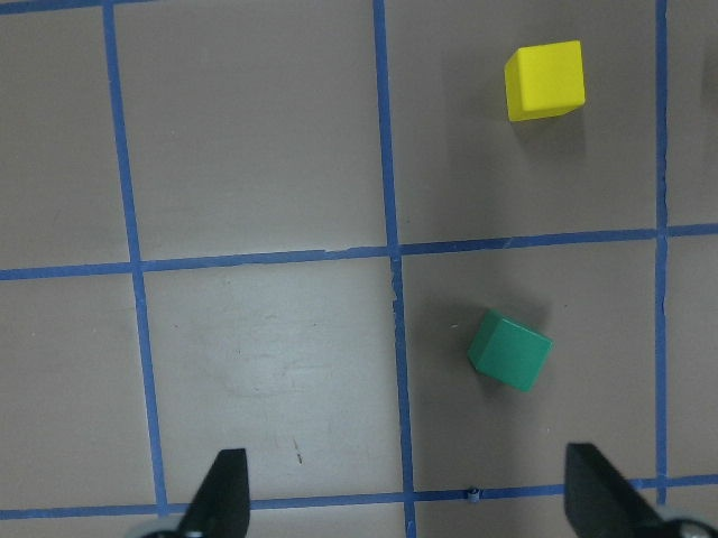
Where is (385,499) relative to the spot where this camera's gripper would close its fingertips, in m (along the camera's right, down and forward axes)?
(0.010, 0.163, 0.341)

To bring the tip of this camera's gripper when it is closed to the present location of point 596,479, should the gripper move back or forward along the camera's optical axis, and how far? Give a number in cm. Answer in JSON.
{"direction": "back", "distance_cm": 3.6}

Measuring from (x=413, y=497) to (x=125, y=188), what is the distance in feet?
1.298

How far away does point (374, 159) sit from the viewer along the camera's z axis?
18.37 inches

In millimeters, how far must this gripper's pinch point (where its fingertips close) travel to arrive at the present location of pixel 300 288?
330

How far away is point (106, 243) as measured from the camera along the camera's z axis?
1.574ft

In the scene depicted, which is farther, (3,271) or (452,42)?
(3,271)

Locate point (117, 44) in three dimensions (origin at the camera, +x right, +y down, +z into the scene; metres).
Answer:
(-0.217, -0.202, 0.461)

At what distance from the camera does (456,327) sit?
18.96 inches

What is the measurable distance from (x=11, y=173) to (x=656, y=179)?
584 mm

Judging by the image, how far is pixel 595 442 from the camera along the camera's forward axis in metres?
0.491

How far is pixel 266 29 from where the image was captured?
1.499 feet

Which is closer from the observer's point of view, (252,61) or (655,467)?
(252,61)

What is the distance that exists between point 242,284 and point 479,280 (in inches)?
8.58

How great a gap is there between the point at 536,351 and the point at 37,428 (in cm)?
47.1

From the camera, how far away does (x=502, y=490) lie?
497 millimetres

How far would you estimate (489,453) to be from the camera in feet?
1.620

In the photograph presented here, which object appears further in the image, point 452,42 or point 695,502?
point 695,502

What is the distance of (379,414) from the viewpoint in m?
0.492

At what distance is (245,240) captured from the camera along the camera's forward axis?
477 millimetres

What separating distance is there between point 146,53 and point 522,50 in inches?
12.69

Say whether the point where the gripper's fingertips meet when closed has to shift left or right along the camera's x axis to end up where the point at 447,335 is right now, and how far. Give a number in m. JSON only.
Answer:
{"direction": "right", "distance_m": 0.066}

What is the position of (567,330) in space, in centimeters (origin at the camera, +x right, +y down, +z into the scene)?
(18.9, 5.4, 48.0)

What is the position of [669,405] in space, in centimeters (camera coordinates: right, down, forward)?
(28.7, 12.6, 48.5)

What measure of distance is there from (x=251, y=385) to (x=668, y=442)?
1.300 ft
